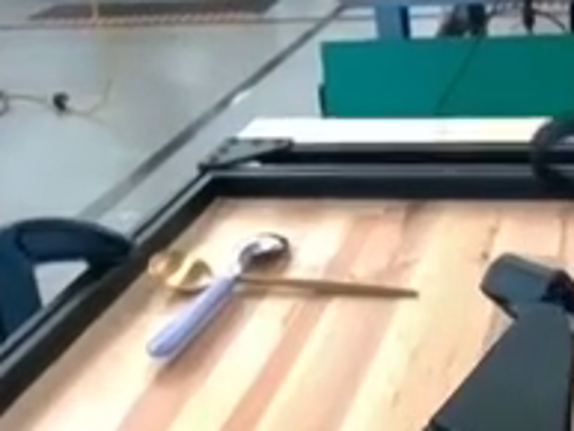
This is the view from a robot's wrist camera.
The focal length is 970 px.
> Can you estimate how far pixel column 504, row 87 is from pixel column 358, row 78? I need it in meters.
Straight line: 0.27 m.
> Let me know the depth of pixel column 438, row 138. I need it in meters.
Depth: 0.82 m.
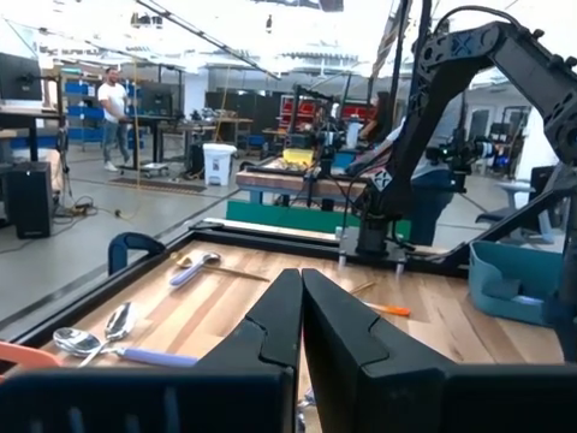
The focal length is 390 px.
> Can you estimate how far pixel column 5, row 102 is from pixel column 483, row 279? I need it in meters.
Straight line: 4.21 m.
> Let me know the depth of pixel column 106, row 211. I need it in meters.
Depth: 4.11 m.
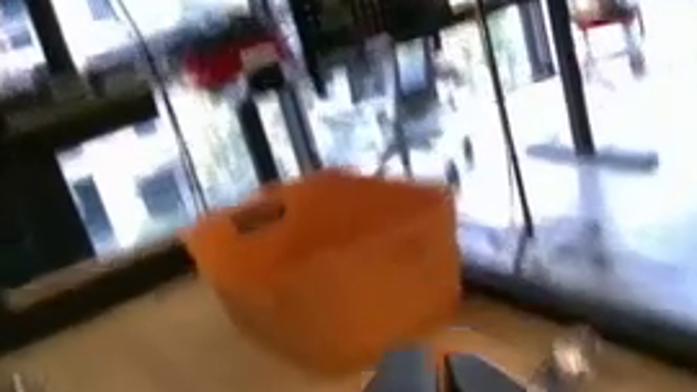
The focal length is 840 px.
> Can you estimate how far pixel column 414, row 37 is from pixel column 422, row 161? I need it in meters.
Straight line: 1.29 m.
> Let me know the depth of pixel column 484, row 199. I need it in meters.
Depth: 3.38 m.
